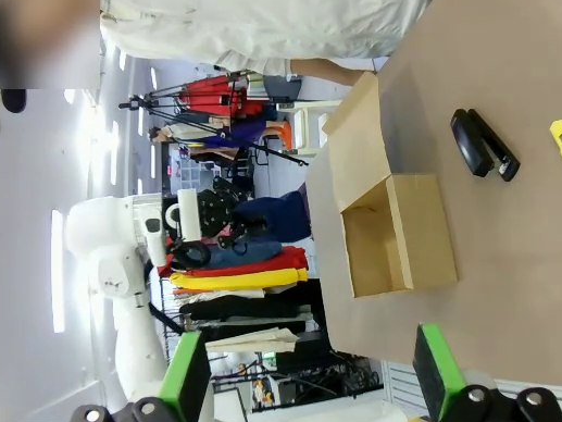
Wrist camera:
Of the two, the brown desk located at column 523, row 301 and the plain brown cardboard box located at column 398, row 237, which one is farther back?
the plain brown cardboard box
does the camera sit more than 0.3 m from the dark navy fabric pouch located at column 273, row 218
yep
I'm wondering how far the dark navy fabric pouch located at column 273, row 218 is from the brown desk located at column 523, row 301.
0.392 m
How far would I have to move to get from the small black stapler located at column 484, row 145 to the plain brown cardboard box located at column 398, row 237 in a straight line?
0.195 m
Can you estimate how far point column 417, row 306 is from point column 58, row 335?
3.301 m
What distance is the small black stapler located at column 484, row 145 from the camera at?
0.434 m
